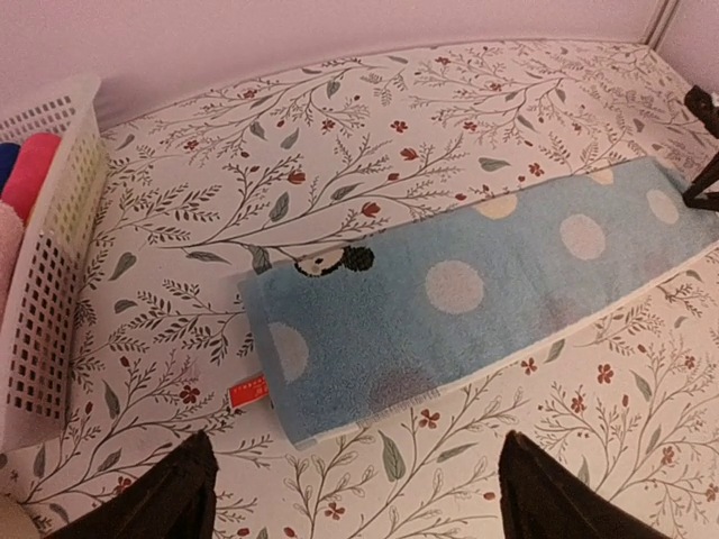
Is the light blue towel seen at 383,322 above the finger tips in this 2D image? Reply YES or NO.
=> YES
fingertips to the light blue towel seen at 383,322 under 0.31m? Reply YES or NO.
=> YES
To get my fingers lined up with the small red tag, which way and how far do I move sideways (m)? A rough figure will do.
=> 0.07 left
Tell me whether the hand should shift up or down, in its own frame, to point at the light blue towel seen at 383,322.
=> down
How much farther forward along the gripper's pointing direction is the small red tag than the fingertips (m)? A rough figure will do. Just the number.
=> 0.12
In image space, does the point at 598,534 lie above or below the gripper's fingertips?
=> below
